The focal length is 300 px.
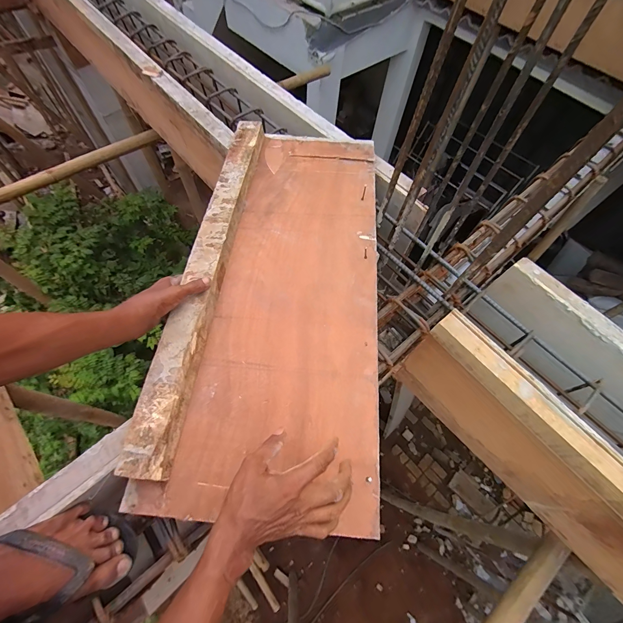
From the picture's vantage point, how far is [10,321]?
0.31m

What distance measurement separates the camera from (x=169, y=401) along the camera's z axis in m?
0.43

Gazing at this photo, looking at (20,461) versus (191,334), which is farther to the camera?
(20,461)

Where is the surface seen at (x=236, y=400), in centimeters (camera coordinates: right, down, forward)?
(-11.7, 13.9, 47.1)

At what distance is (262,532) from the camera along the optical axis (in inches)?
12.20

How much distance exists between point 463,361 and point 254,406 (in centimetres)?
39.8

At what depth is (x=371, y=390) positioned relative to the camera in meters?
0.47

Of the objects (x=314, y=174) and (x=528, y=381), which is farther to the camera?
(x=314, y=174)

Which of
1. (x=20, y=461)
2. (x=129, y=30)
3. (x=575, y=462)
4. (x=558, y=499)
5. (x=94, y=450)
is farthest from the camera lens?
(x=129, y=30)

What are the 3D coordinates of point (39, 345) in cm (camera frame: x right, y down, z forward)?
(-29.1, 3.7, 32.4)

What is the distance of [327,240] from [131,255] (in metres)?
2.12

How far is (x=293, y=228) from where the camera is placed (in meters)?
0.64

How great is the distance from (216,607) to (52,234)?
2.62 metres

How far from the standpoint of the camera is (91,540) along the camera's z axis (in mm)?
415

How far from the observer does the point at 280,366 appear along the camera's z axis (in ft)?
1.62

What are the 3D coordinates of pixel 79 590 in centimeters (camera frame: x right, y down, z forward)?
(-29.3, 35.3, 38.2)

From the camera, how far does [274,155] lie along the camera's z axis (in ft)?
2.48

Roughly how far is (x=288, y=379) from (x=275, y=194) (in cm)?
43.2

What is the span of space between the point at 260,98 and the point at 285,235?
0.62m

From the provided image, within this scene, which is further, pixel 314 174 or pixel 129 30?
pixel 129 30

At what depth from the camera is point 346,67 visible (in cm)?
232.6

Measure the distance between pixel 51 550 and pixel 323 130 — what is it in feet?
3.20

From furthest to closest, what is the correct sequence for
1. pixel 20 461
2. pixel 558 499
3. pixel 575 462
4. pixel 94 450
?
pixel 20 461
pixel 558 499
pixel 575 462
pixel 94 450
